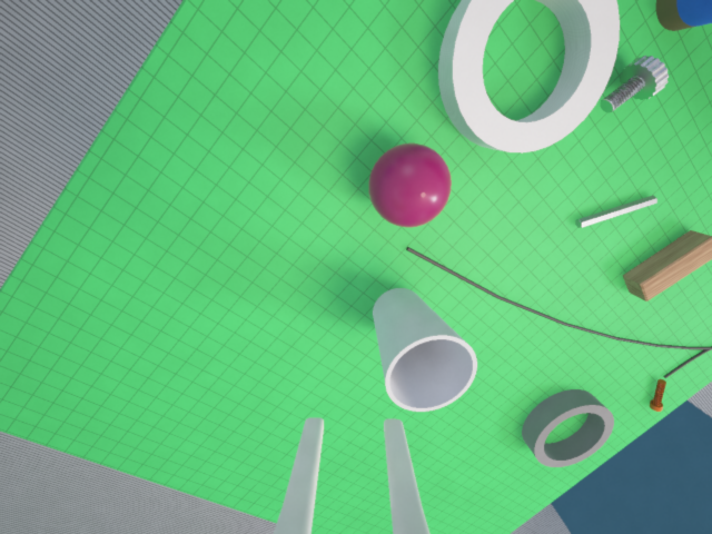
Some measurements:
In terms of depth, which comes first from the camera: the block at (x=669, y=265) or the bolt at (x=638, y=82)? the bolt
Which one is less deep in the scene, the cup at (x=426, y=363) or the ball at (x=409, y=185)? the ball
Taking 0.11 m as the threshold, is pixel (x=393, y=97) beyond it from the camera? yep
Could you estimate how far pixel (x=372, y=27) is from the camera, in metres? 0.220 m
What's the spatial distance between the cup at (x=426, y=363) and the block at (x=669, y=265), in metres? 0.249 m
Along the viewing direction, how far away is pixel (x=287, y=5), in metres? 0.208 m
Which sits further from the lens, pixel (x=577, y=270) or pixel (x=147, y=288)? pixel (x=577, y=270)
